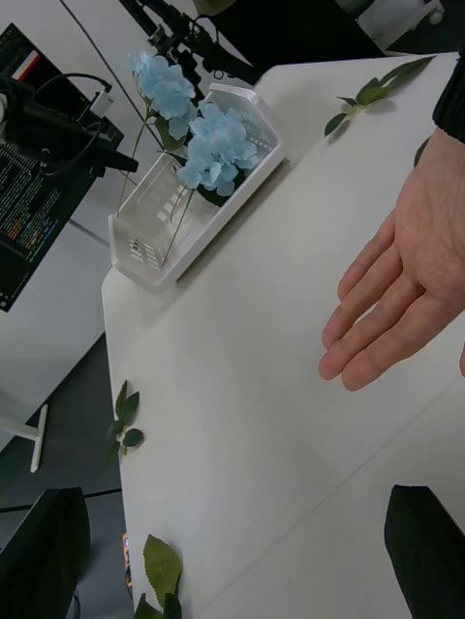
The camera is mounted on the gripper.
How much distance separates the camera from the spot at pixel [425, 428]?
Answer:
11.4 in.
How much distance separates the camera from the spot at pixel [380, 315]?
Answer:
8.7 in.
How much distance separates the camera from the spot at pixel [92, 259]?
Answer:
99.0 in.
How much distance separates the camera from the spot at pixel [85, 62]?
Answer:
75.4 in.
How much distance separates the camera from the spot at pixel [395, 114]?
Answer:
19.7 in.
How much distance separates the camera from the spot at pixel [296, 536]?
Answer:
12.7 in.
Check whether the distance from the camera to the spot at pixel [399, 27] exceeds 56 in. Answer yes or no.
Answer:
Yes.
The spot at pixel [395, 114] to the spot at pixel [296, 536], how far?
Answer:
20.3 in.
